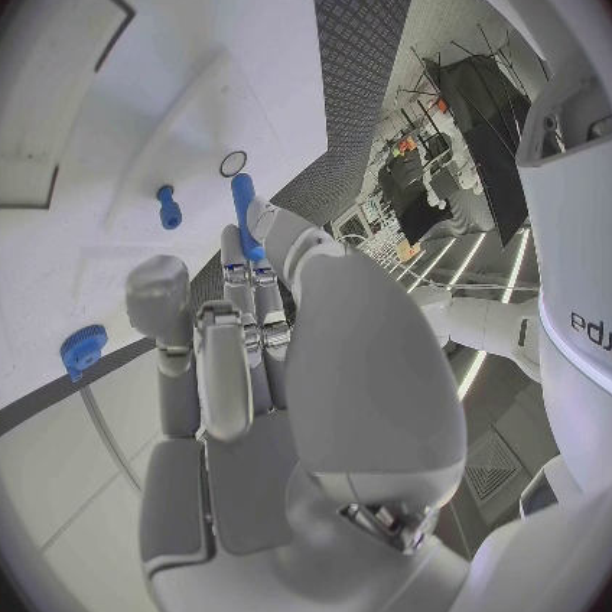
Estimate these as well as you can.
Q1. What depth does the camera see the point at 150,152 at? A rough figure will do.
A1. Roughly 7cm.

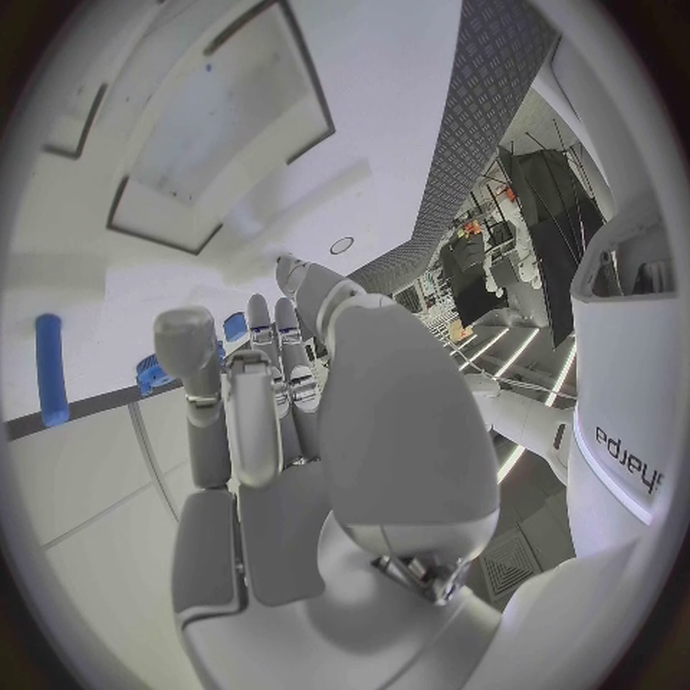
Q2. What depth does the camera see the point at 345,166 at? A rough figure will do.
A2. Roughly 8cm.

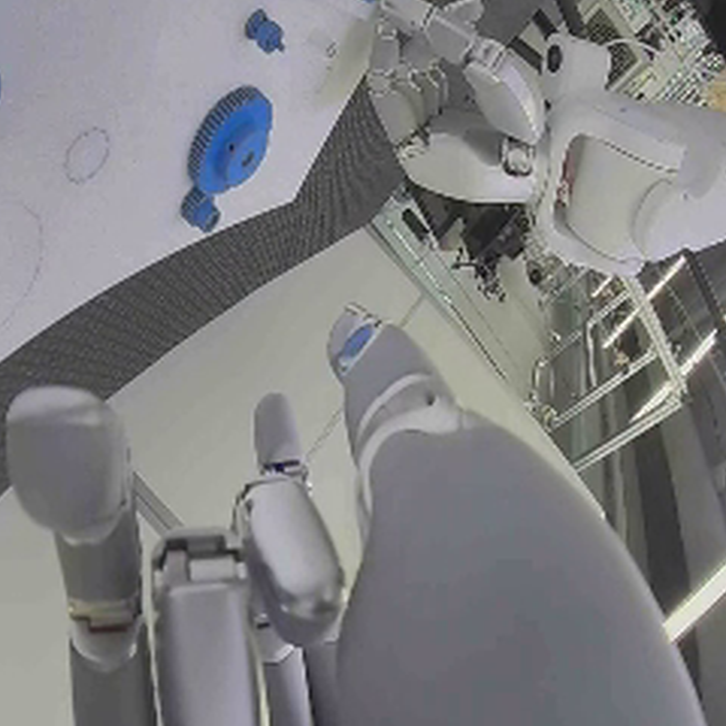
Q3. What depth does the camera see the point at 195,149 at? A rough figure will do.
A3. Roughly 23cm.

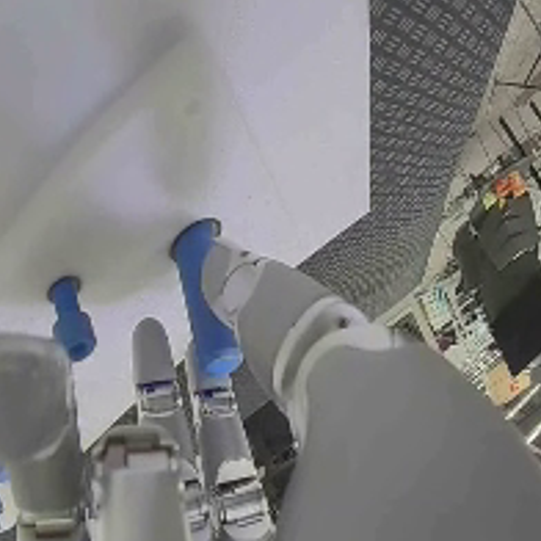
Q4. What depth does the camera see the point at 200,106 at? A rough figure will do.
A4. Roughly 10cm.

